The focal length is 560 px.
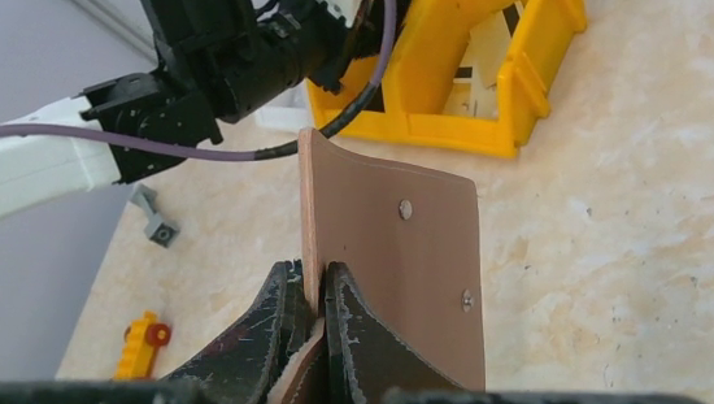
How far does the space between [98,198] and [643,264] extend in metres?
0.83

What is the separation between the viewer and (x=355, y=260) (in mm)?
152

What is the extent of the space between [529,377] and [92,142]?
0.33m

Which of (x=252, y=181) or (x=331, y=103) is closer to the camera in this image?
(x=331, y=103)

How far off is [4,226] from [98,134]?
0.57 metres

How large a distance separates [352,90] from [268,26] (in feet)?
0.64

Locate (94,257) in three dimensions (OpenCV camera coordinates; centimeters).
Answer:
(-43.2, 9.2, 89.9)

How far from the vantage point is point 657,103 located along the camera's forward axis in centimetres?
42.6

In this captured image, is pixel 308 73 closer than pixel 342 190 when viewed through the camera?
No

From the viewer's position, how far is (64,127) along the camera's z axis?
0.35 m

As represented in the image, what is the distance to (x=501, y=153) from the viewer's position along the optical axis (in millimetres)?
455

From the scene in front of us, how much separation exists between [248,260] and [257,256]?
13mm

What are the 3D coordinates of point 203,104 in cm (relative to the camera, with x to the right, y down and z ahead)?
(-10.7, -6.7, 38.3)

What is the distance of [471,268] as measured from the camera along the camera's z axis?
22.2 cm

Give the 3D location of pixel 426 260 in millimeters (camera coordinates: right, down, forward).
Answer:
(23, 20, 191)

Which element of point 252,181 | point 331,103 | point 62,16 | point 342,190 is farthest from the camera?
point 62,16

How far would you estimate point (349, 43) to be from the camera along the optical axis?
1.504 ft

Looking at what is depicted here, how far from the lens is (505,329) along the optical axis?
413mm

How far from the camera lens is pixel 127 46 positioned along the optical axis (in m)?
1.00

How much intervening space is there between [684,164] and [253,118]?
0.54m

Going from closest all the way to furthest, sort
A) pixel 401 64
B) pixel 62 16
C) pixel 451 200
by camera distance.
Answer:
pixel 451 200 < pixel 401 64 < pixel 62 16

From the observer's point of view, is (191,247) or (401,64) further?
(191,247)

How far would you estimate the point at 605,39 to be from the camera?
0.48m
